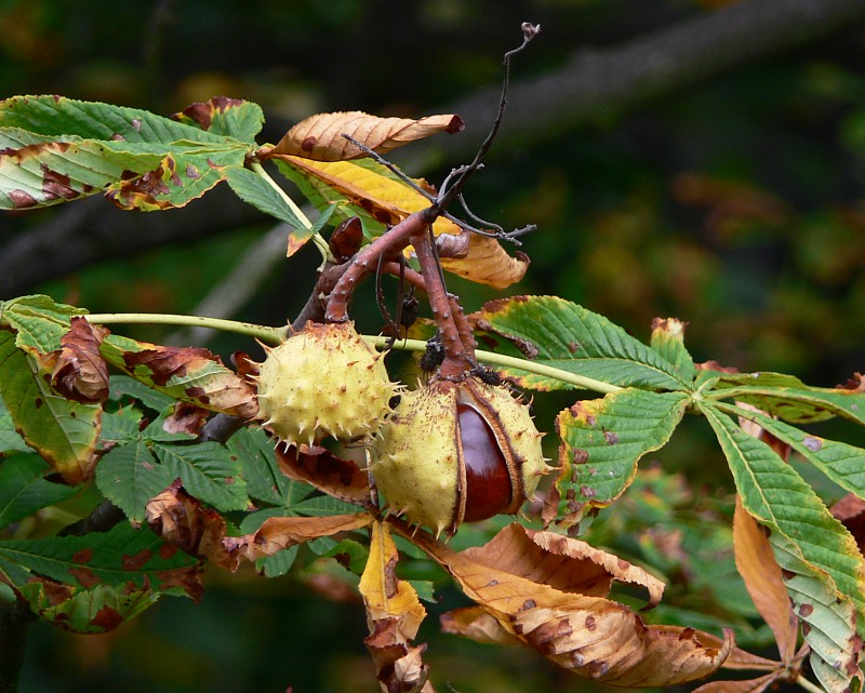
Query: Estimate the camera's range to the woody stem at (441, 309).
1: 0.544 m
2: 3.812 m
3: 1.992 m
4: 1.041 m
Result: 1
Query: In this photo, does pixel (122, 117) lie less than 0.4 m from the point the shot was taken from?
1: Yes
2: No
Result: 2
Query: Along the viewing direction, how far away is pixel (324, 173)?
1: 0.227 m
2: 0.594 m
3: 0.367 m
4: 0.140 m
Result: 2
Query: distance camera the curled dry leaf at (576, 622)
1: 0.275 m
2: 0.521 m
Result: 2
Query: Under 0.98 m from the camera, pixel (279, 534)?
1: Yes
2: No
Result: 1
Query: Report the depth value at pixel (327, 130).
1: 0.568 m
2: 0.140 m
3: 0.282 m
Result: 1
